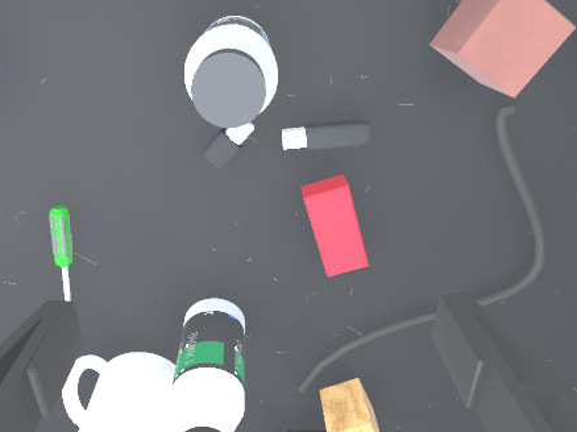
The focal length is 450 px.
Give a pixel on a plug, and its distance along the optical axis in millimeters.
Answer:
(227, 145), 287 millimeters

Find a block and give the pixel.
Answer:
(335, 225)

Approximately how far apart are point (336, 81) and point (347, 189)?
69 mm

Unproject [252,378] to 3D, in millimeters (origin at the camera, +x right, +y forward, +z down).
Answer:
(-32, 400, 143)

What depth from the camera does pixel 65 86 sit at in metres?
0.27

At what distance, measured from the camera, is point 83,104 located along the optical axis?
280mm

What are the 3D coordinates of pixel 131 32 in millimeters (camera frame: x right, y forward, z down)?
(-94, 263, -110)

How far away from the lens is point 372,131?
30.4cm

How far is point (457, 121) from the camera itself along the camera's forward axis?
12.06 inches

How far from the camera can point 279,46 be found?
0.27 m

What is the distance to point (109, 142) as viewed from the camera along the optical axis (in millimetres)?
293

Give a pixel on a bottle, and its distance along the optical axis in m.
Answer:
[231, 73], 0.176 m

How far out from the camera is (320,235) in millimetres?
313

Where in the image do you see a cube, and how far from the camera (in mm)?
(502, 33), 240 mm

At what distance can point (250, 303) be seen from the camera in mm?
362
